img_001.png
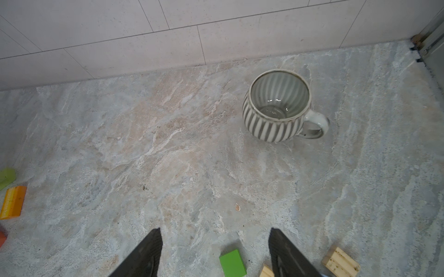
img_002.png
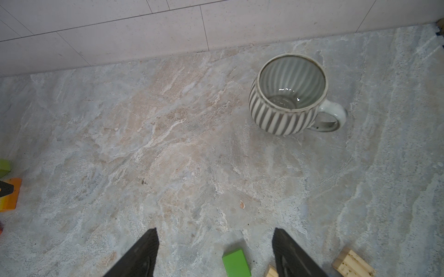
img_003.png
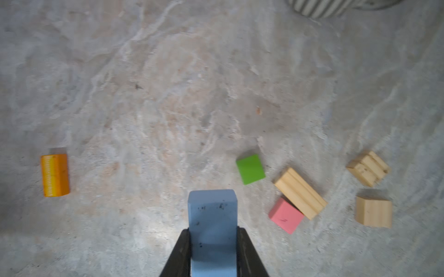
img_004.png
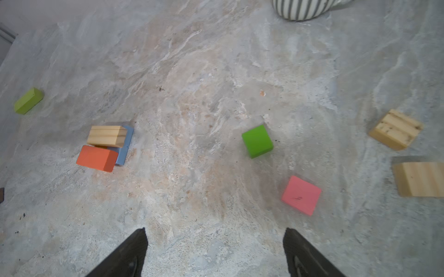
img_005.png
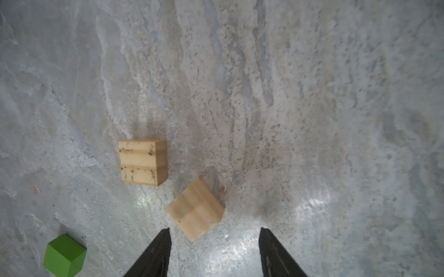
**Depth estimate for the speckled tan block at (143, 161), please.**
4 inches

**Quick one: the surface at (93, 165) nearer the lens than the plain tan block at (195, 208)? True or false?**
False

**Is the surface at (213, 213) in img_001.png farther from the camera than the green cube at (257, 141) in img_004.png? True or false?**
True

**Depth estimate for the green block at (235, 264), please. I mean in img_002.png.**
8 inches

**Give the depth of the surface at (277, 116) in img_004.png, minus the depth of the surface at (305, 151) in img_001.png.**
-2 inches

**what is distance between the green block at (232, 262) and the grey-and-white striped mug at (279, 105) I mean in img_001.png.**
10 inches

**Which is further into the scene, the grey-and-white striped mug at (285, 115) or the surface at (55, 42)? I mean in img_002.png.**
The surface at (55, 42)

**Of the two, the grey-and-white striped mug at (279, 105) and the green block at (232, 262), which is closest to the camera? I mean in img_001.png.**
The green block

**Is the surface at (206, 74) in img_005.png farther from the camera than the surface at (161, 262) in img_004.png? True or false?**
False

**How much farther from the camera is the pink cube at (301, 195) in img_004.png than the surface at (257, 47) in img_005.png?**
3 inches

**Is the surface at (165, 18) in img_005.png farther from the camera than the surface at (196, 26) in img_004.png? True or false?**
False

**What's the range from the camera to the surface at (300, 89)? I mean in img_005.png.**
4 inches

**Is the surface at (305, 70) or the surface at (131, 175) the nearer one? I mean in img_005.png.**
The surface at (305, 70)

